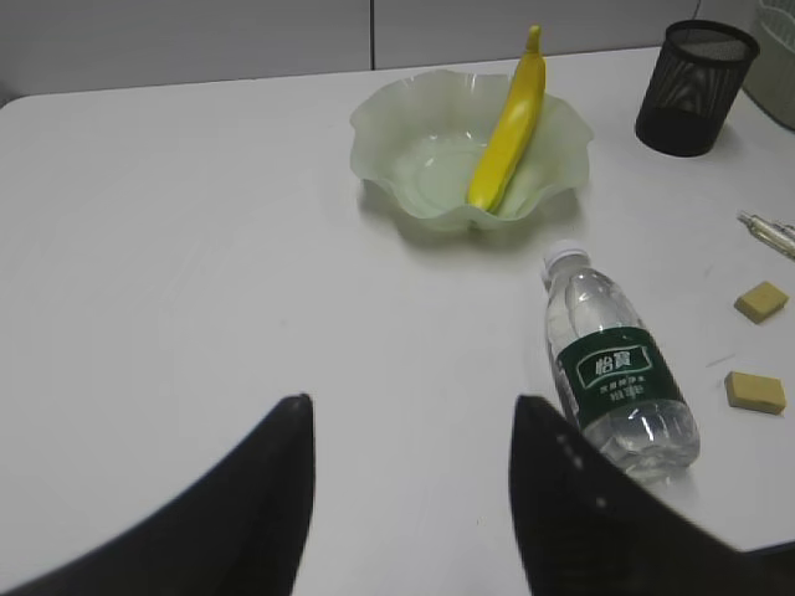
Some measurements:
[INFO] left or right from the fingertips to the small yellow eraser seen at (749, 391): Right.
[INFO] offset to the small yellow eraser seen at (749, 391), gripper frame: Right by 226 mm / down by 140 mm / forward by 251 mm.
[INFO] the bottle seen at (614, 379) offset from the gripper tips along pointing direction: 218 mm.
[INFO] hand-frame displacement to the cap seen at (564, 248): Right by 119 mm / down by 69 mm / forward by 334 mm.
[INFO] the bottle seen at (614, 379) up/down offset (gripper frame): Down by 111 mm.
